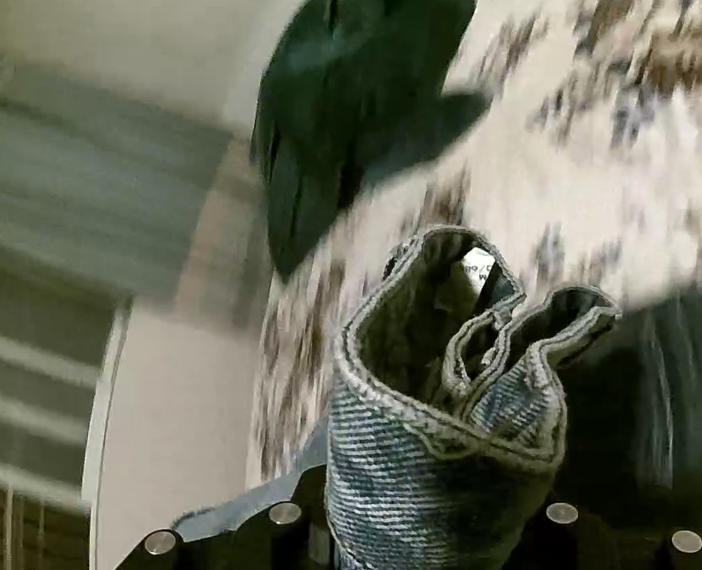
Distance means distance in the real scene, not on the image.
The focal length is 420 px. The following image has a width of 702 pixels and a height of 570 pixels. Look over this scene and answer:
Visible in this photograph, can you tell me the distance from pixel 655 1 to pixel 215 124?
1.935 meters

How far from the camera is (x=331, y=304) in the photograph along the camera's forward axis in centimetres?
99.5

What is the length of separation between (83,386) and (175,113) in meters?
1.314

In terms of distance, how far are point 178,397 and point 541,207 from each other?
1.488 m

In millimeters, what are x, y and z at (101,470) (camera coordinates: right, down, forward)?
(-997, 669, 1313)

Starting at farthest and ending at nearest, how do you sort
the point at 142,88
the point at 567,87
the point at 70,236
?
the point at 142,88, the point at 70,236, the point at 567,87

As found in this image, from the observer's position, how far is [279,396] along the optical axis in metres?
1.124

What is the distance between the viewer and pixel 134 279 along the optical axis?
151.0 centimetres

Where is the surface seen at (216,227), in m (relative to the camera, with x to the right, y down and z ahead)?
(-0.601, -0.260, 1.800)

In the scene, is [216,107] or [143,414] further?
[216,107]

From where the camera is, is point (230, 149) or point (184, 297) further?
point (230, 149)

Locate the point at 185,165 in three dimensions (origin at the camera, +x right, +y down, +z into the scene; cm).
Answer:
(-78.0, -55.8, 180.8)

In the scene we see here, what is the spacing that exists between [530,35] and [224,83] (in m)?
1.477

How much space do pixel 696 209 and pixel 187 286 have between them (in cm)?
163.9

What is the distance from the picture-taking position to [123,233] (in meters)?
1.549

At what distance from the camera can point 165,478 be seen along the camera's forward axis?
1378 mm

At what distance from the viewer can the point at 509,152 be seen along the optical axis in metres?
0.594

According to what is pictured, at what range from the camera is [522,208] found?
1.729 feet

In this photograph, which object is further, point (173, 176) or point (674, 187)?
point (173, 176)

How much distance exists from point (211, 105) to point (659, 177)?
1.947 m

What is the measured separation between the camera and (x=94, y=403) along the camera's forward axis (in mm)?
1435

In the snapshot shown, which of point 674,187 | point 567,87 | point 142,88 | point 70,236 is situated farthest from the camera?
point 142,88

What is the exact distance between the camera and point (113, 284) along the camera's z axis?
1469 millimetres
